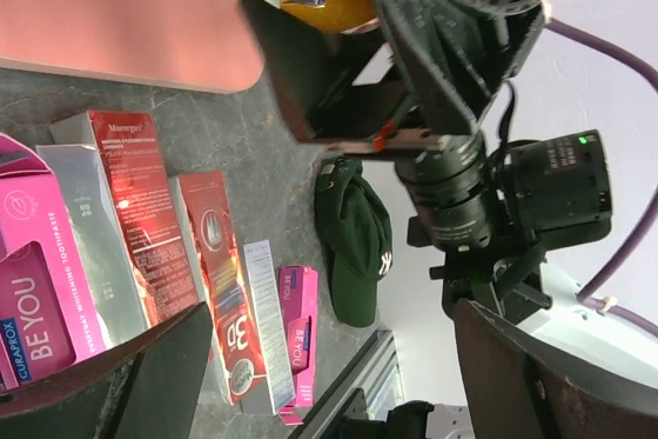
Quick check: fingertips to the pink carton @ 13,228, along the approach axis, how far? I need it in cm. Something like 5.7 cm.
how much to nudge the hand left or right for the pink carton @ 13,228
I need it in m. Probably 0.143 m left.
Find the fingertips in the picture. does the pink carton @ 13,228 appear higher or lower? The pink carton @ 13,228 is higher in the picture.
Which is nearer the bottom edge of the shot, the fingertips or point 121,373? Point 121,373 is closer to the bottom edge than the fingertips.
